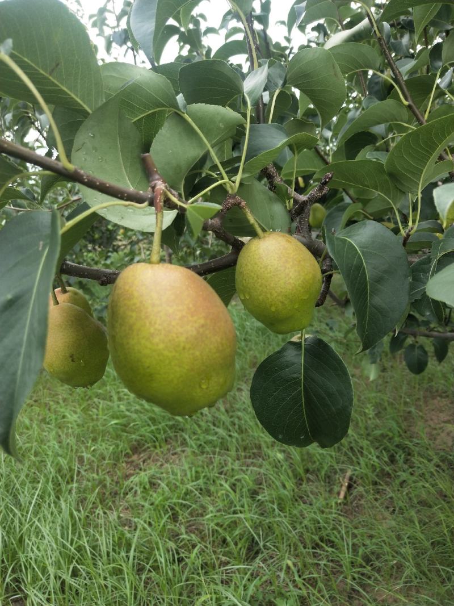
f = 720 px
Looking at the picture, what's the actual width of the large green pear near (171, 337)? around 2.9 inches
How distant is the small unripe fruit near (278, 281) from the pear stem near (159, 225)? around 3.8 inches
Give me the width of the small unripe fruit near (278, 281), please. around 2.7 inches
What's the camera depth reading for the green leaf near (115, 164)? around 19.6 inches
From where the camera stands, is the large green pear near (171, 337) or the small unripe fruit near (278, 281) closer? the large green pear
